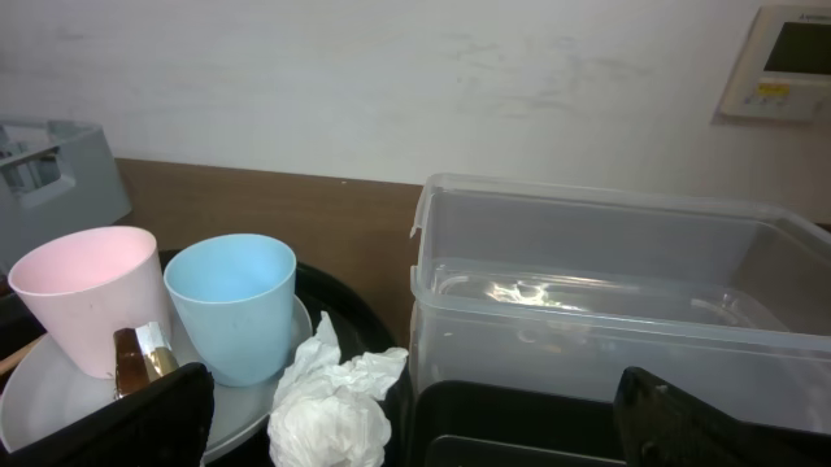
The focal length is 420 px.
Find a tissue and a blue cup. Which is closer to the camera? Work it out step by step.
Tissue: pixel (327, 422), depth ≈ 22.4 cm
Blue cup: pixel (229, 276), depth ≈ 29.1 cm
Depths: 22.4 < 29.1
Closer to the camera: tissue
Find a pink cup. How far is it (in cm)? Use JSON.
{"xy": [91, 293], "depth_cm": 23.8}
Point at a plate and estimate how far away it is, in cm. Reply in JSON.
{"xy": [53, 395], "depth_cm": 26.8}
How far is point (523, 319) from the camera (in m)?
0.23
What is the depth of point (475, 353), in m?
0.24
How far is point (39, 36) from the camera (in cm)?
57.2
